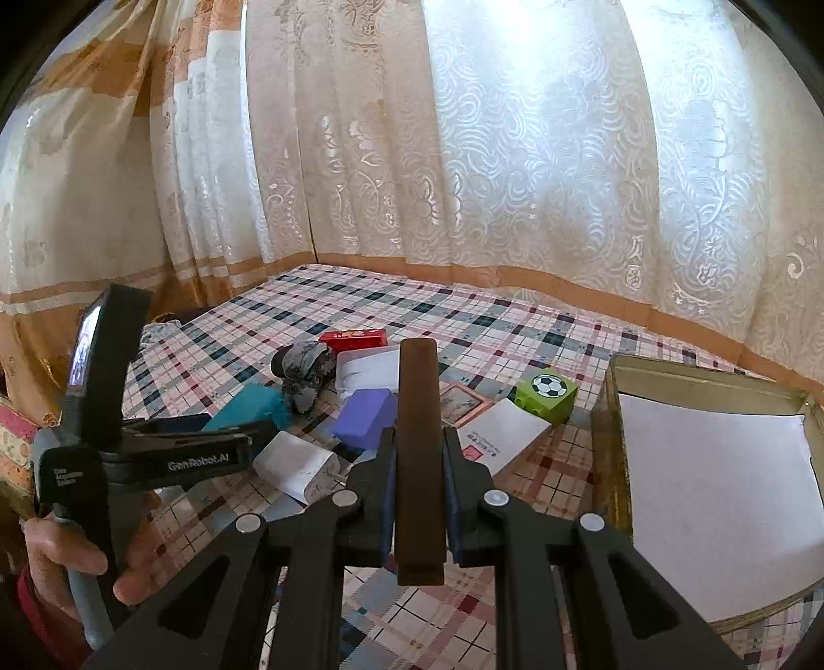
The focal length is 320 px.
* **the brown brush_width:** 1.5 centimeters
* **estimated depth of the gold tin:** 16.8 centimeters
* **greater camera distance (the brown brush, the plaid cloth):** The plaid cloth
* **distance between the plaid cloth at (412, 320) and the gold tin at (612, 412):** 25.7 centimeters
